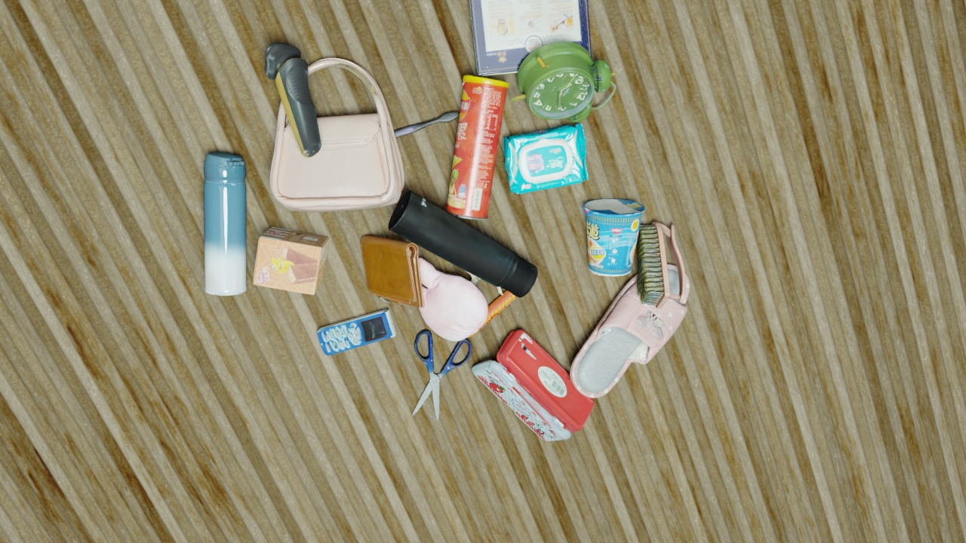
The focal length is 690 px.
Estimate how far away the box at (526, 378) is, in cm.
120.1
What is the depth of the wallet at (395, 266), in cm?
109.5
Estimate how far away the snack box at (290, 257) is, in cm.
108.6
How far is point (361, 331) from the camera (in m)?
1.146
